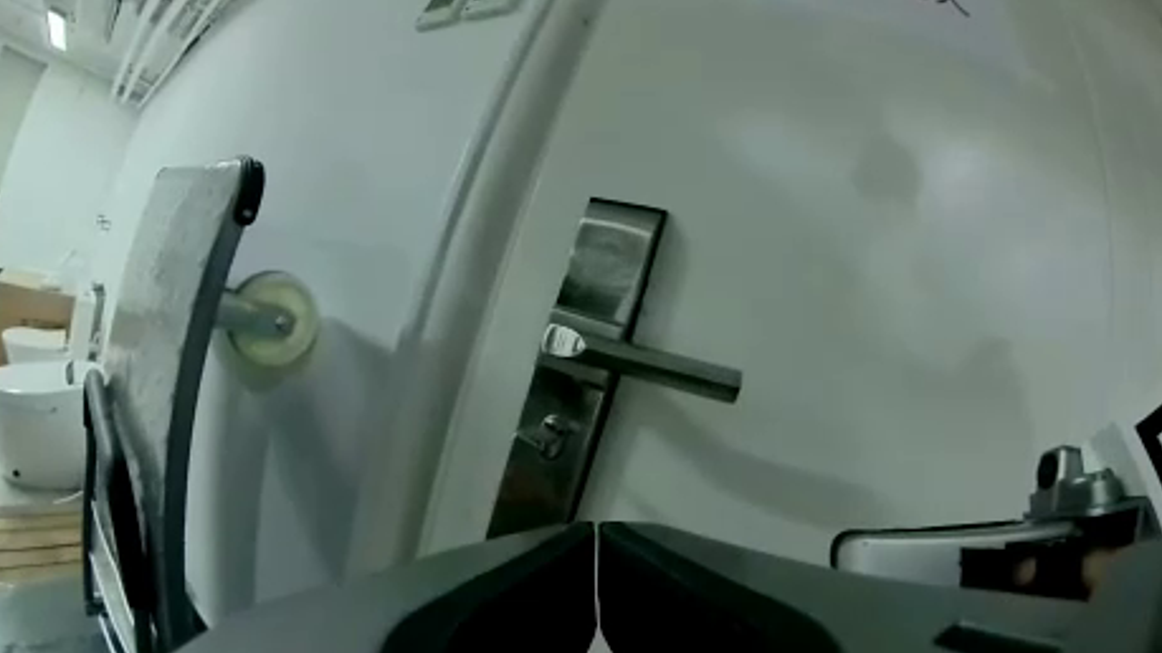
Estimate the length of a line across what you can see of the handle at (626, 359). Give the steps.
Physical size: about 12.9 cm
Opposite edges: (542, 338), (741, 389)
Apparent size = sqrt((741 - 542)^2 + (389 - 338)^2) = 205 px
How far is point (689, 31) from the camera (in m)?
0.316
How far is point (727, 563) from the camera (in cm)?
7.8
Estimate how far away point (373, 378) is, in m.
0.414
